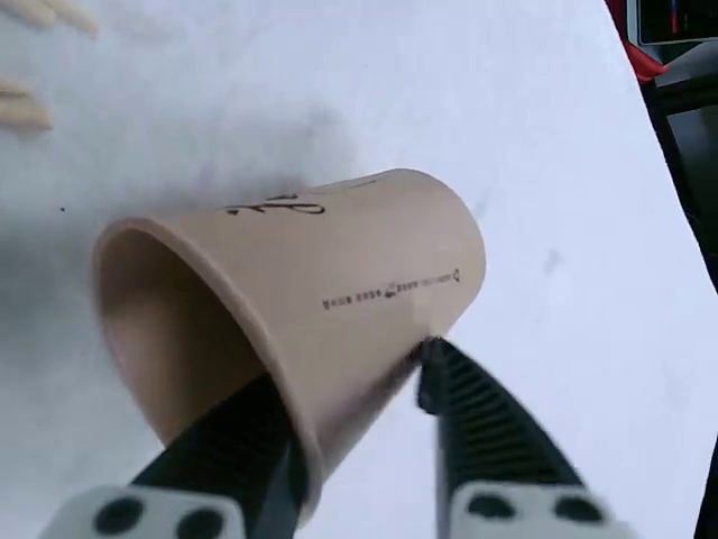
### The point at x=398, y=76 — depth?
It's roughly 20.3 cm from the lens.

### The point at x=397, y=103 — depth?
It's roughly 20.2 cm from the lens.

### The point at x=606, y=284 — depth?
It's roughly 31.7 cm from the lens.

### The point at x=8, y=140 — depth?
It's roughly 11.8 cm from the lens.

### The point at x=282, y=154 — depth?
It's roughly 16.7 cm from the lens.

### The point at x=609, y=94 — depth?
It's roughly 33.0 cm from the lens.

